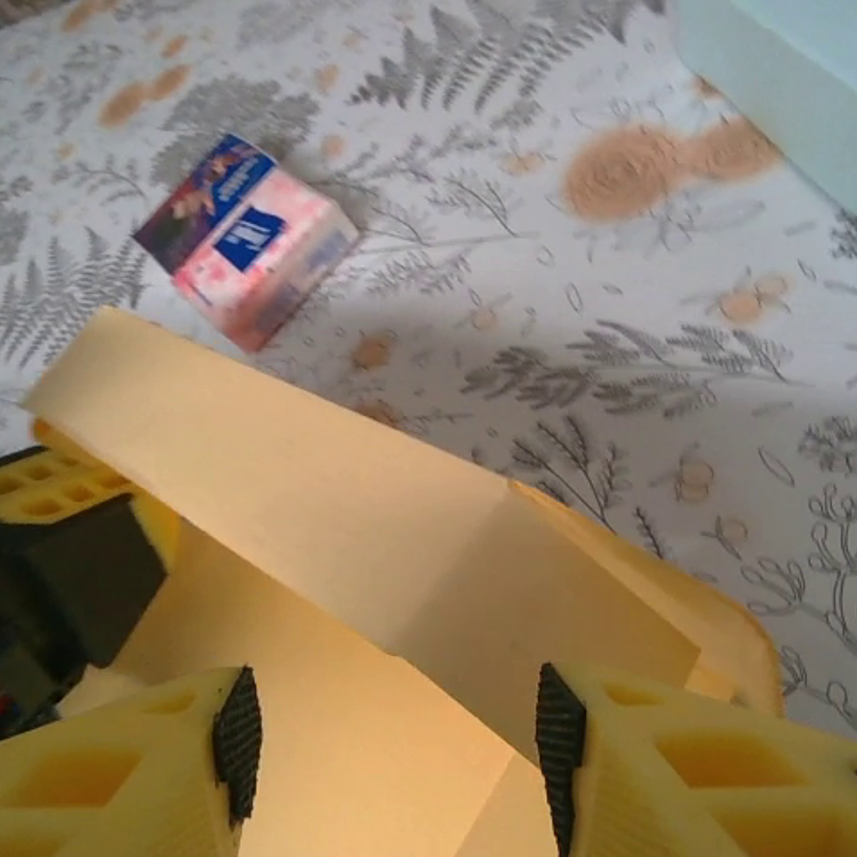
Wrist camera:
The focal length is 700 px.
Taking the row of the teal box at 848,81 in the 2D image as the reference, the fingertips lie below it.
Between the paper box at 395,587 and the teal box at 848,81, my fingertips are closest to the paper box.
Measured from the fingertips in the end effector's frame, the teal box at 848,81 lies 5.1 inches right, 3.1 inches up and 5.9 inches forward.
